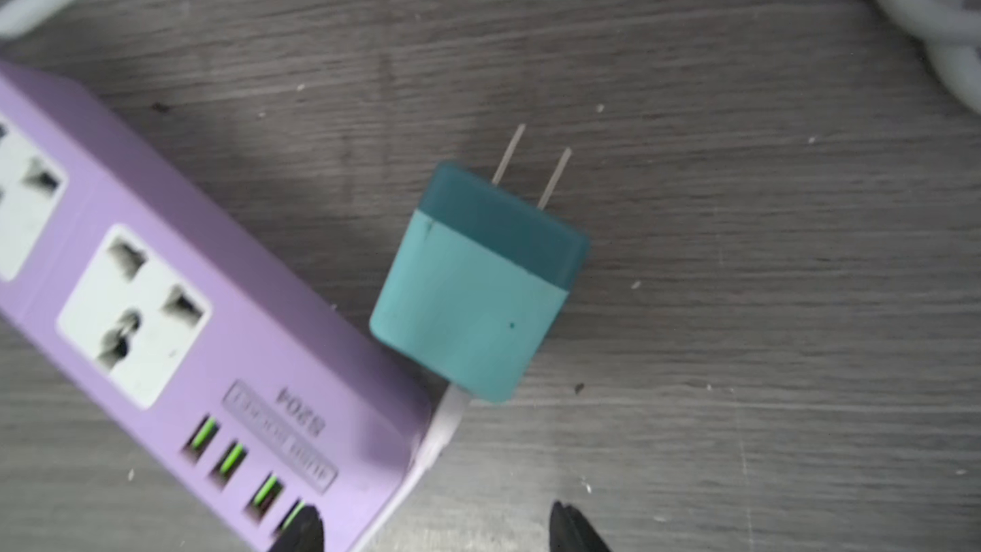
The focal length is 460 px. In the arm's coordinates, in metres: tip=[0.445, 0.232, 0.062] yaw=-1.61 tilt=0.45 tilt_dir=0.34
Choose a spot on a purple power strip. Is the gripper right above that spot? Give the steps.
Purple power strip: at (25, 182)
Going straight down, the gripper lands at: (473, 437)
Error right in the image ≈ -0.114 m
Error up in the image ≈ 0.070 m
Image right, in the arm's axes = (cos(yaw), sin(yaw)) = (cos(-1.61), sin(-1.61)) = (-0.039, -0.999)
Image up, in the arm's axes = (-sin(yaw), cos(yaw)) = (0.999, -0.039)
Move = error right * image right + error up * image up = -0.114 * (-0.039, -0.999) + 0.070 * (0.999, -0.039) = (0.074, 0.111) m
Target = tip + move = (0.445, 0.232) + (0.074, 0.111) = (0.519, 0.343) m
Length of the move = sqrt(0.074^2 + 0.111^2) = 0.133 m
Lined up (within 0.02 m)? 0.133 >= 0.02, so no
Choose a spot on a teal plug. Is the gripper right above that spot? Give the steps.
Teal plug: at (488, 258)
Going straight down, the gripper lands at: (473, 437)
Error right in the image ≈ 0.007 m
Error up in the image ≈ 0.052 m
Image right, in the arm's axes = (cos(yaw), sin(yaw)) = (cos(-1.61), sin(-1.61)) = (-0.039, -0.999)
Image up, in the arm's axes = (-sin(yaw), cos(yaw)) = (0.999, -0.039)
Move = error right * image right + error up * image up = 0.007 * (-0.039, -0.999) + 0.052 * (0.999, -0.039) = (0.052, -0.009) m
Target = tip + move = (0.445, 0.232) + (0.052, -0.009) = (0.497, 0.223) m
Length of the move = sqrt(0.052^2 + (-0.009)^2) = 0.053 m
Lined up (within 0.02 m)? 0.053 >= 0.02, so no
